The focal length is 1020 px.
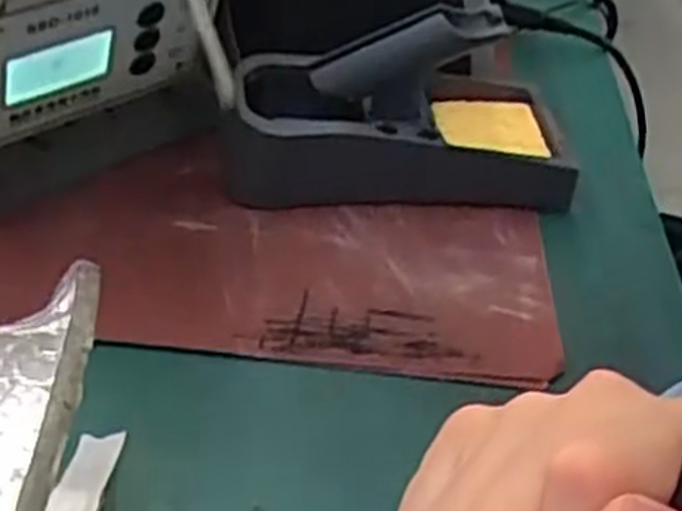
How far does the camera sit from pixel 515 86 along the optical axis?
54.7cm

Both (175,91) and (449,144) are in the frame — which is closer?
(449,144)

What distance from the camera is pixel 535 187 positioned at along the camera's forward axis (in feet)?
1.630

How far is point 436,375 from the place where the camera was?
0.421 m

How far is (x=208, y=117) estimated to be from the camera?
0.572 metres

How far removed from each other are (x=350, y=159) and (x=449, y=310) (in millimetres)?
87

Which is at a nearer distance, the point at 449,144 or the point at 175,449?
the point at 175,449

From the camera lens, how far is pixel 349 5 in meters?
0.641

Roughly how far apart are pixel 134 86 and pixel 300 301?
15.9 cm

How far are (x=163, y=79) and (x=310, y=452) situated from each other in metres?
0.236

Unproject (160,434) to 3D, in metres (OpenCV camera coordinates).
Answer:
(-0.067, 0.067, 0.386)

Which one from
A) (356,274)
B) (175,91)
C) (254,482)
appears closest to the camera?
(254,482)

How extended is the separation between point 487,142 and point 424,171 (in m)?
0.037

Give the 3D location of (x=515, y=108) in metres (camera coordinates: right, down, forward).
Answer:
(0.092, -0.077, 0.534)

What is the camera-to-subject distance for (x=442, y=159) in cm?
48.3

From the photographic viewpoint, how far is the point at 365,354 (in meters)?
0.424

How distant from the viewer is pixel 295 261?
0.463 metres

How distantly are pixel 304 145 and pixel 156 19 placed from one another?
9.6 centimetres

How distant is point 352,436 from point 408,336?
6.0 cm

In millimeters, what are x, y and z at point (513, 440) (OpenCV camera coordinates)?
(40, 43, 235)

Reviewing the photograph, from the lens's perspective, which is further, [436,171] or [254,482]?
[436,171]

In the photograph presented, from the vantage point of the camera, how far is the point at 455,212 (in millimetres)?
497

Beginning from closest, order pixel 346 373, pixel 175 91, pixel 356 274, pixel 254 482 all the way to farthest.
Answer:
pixel 254 482
pixel 346 373
pixel 356 274
pixel 175 91
